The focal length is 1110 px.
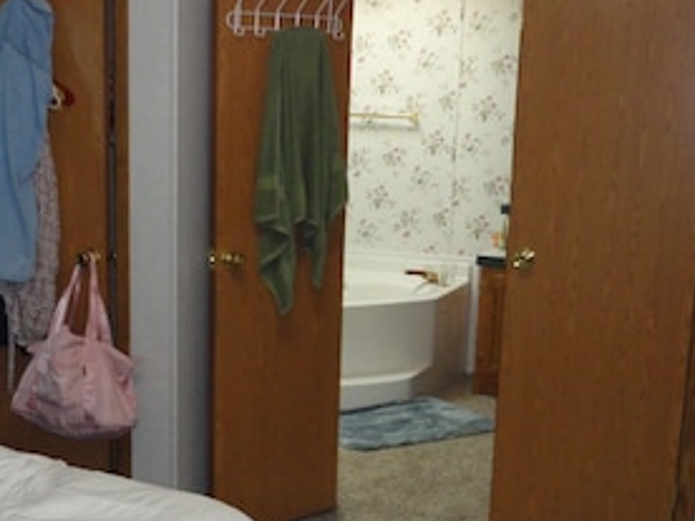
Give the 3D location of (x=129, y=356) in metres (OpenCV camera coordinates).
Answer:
(-0.74, 0.32, 3.71)

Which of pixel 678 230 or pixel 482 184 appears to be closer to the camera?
pixel 678 230

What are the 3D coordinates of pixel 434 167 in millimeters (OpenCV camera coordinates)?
(467, -505, 6273)

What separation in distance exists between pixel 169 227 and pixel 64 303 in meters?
0.42

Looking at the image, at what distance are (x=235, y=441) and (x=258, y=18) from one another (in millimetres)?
1397

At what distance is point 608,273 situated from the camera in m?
3.72

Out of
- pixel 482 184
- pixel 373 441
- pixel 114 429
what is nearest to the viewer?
pixel 114 429

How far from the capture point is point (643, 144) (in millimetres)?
3646

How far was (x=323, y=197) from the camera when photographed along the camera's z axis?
12.6 feet

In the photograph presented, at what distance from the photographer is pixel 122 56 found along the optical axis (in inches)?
142

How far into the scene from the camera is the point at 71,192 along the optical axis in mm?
3730

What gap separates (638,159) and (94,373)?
1849mm

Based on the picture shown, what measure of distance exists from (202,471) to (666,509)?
1.55m

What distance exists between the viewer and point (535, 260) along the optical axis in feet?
12.5

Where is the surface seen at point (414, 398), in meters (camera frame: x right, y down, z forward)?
(0.34, 0.72, 5.74)

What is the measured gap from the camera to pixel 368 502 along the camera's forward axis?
4.22 meters

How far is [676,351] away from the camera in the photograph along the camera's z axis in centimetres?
367

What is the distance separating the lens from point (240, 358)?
3.70m

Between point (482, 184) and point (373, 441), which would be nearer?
point (373, 441)

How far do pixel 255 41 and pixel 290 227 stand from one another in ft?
2.00

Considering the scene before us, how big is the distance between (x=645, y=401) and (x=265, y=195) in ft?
4.64

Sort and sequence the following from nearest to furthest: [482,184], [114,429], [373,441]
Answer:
1. [114,429]
2. [373,441]
3. [482,184]

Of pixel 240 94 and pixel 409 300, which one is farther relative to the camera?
pixel 409 300
